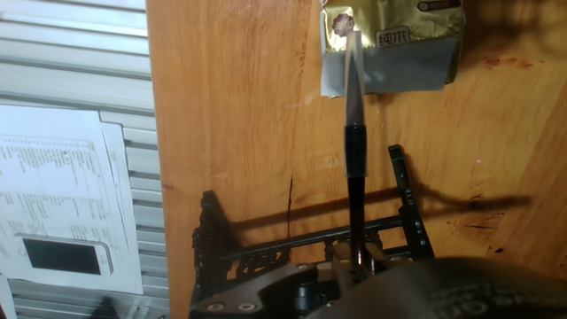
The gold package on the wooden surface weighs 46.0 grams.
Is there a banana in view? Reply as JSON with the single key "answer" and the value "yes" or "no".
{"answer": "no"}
What's the straight distance from the block near (389, 44) over to the rack near (305, 239), in meters? No need to be exact. Answer in a sentence.
I get 0.23 meters.
What distance is the rack near (305, 239) from the camera at, in meters? No need to be exact. Tell me briefly.
Roughly 0.46 meters.
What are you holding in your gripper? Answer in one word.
Brush
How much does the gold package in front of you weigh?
The gold package weighs 46.0 grams.
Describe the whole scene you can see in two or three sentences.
A thin brush with a dark handle and a pale tip extends from the gripper over a wooden surface, pointing towards a gold and silvery-white package. A black rack-like frame stands near the gripper. To the left, printed sheets of paper and a phone lie on a pale slatted surface.
What's the camera depth reading for the block near (389, 44), in meters? No need to be exact. Tell me briefly.
About 0.35 meters from the camera.
